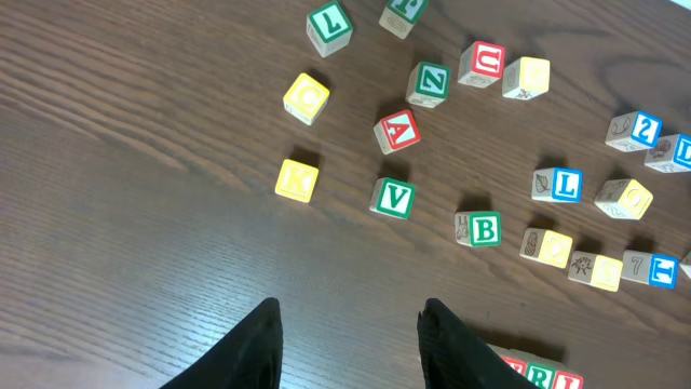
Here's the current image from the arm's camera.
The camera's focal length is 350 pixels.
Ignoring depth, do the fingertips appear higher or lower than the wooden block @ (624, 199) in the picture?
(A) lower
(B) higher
(A) lower

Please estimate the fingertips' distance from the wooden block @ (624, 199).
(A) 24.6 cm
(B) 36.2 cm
(B) 36.2 cm

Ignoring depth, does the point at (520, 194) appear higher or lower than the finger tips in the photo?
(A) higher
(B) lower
(A) higher

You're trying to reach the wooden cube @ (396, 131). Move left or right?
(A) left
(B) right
(B) right

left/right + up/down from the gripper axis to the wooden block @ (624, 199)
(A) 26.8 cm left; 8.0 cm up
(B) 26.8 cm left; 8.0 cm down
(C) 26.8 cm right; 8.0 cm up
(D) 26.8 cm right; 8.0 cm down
(D) 26.8 cm right; 8.0 cm down

